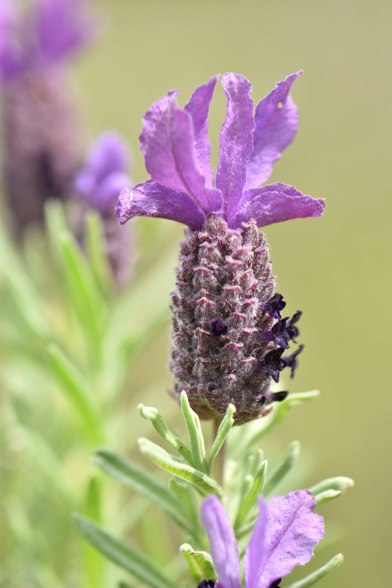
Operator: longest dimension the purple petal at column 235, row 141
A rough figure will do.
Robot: I'd put the purple petal at column 235, row 141 at 2 cm.
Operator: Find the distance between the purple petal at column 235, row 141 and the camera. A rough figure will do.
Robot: Maybe 9 cm.
